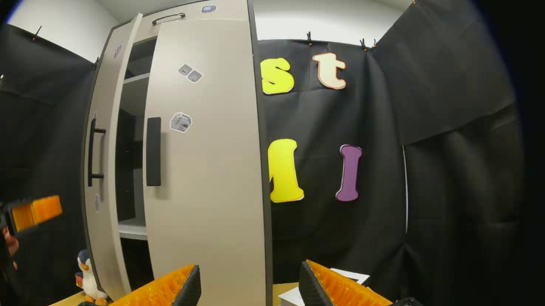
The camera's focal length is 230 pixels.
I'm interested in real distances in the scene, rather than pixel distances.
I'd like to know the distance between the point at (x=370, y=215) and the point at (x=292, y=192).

40.6 cm

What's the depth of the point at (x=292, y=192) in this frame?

89.5 cm

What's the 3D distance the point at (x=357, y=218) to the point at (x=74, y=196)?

128.8 cm

